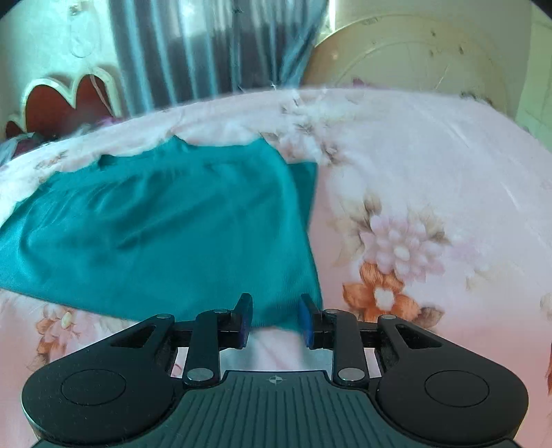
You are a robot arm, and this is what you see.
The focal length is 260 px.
(1) Please determine how far apart the spot at (x=350, y=124) and the spot at (x=322, y=165) are.
A) 0.15 metres
B) 0.08 metres
Solution: A
(2) How far is the spot at (x=322, y=165) from where the picture was taken?
A) 1.40 metres
B) 2.95 metres
C) 0.32 metres
D) 0.67 metres
Solution: C
(3) What is the depth value of the spot at (x=396, y=87)?
A) 1.37 metres
B) 0.95 metres
Solution: A
